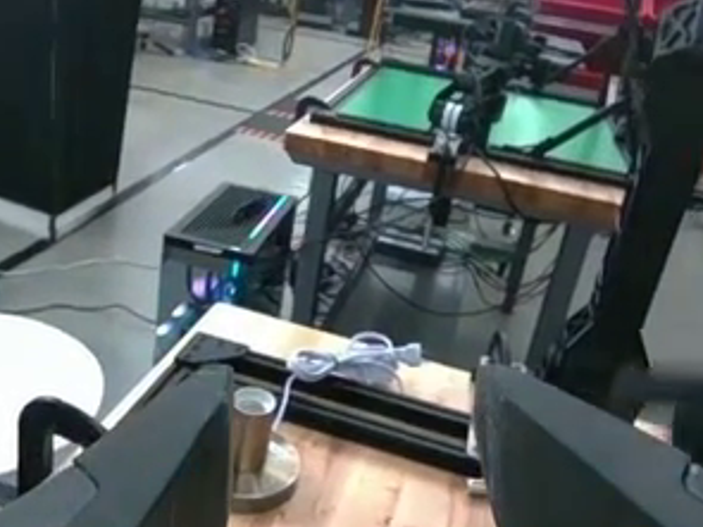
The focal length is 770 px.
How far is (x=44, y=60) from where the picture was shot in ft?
9.402

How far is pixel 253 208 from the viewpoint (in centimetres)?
214.4

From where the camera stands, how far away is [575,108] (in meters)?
2.308

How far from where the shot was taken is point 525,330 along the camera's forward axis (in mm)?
2769

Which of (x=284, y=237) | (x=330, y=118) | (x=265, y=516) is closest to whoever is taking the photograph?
(x=265, y=516)

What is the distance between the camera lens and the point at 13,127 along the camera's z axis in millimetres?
3032

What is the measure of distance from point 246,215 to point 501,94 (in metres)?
0.744

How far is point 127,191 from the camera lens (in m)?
3.685

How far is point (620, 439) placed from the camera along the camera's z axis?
82 mm

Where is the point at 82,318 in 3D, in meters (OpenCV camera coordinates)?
(-0.934, 0.189, 2.607)

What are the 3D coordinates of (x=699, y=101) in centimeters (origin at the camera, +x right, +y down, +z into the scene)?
(24.1, -11.3, 55.4)

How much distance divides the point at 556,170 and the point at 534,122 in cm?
34.5

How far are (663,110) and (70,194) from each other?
3.000 m

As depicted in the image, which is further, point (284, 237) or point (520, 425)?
point (284, 237)

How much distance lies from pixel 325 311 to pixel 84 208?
160.3cm

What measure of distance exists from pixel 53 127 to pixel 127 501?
317.9 centimetres

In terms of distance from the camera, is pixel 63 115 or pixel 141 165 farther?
pixel 141 165

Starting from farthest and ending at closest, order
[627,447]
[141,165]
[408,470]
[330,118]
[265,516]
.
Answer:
[141,165]
[330,118]
[408,470]
[265,516]
[627,447]

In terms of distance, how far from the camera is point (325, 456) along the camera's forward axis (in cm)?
71.0

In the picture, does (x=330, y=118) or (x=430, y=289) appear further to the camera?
(x=430, y=289)

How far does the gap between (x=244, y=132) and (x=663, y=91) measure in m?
4.474

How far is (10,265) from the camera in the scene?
2.841 metres

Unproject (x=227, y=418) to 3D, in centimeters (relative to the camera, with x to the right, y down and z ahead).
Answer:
(-1.5, 1.9, 9.4)
